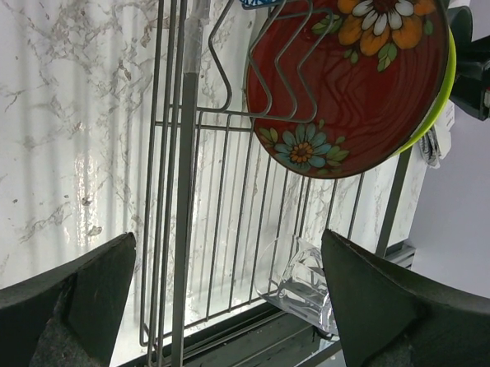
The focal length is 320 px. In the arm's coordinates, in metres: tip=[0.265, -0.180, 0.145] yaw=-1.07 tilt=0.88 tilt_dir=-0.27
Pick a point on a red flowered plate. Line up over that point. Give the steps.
Red flowered plate: at (373, 74)
Spot straight below the gripper: (115, 183)
Offset right in the picture ≈ 0.151 m
Offset up in the picture ≈ 0.079 m
Picture right, in the arm's axes = (cos(yaw), sin(yaw)) = (cos(-1.07), sin(-1.07)) = (0.480, -0.877)
Picture up, in the arm's axes = (-sin(yaw), cos(yaw)) = (0.877, 0.480)
Move = offset right × picture right + offset up × picture up = 0.151 × (0.480, -0.877) + 0.079 × (0.877, 0.480) = (0.142, -0.095) m
Target = tip + move = (0.265, -0.180) + (0.142, -0.095) = (0.407, -0.275) m
Distance to move = √(0.142² + (-0.095)²) = 0.171 m
Lined up already (within 0.02 m)? 0.171 ≥ 0.02, so no
